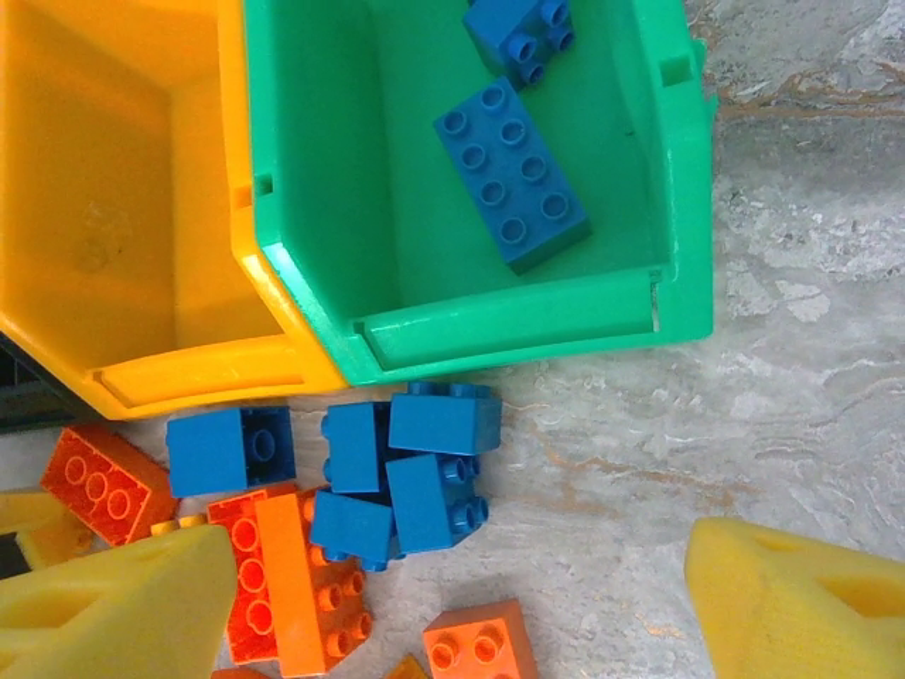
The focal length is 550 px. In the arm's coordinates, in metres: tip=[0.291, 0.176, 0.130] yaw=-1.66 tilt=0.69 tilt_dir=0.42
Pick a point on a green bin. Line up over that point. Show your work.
Green bin: pixel (679, 212)
Spot straight below the gripper: (579, 480)
Offset right in the picture ≈ 0.039 m
Offset up in the picture ≈ 0.071 m
Picture right, in the arm's axes = (cos(yaw), sin(yaw)) = (cos(-1.66), sin(-1.66)) = (-0.089, -0.996)
Picture up, in the arm's axes = (-sin(yaw), cos(yaw)) = (0.996, -0.089)
Move = offset right × picture right + offset up × picture up = 0.039 × (-0.089, -0.996) + 0.071 × (0.996, -0.089) = (0.067, -0.045) m
Goal = tip + move = (0.291, 0.176) + (0.067, -0.045) = (0.358, 0.131) m
Distance to move = √(0.067² + (-0.045)²) = 0.081 m
Already lined up (within 0.02 m)? 0.081 ≥ 0.02, so no
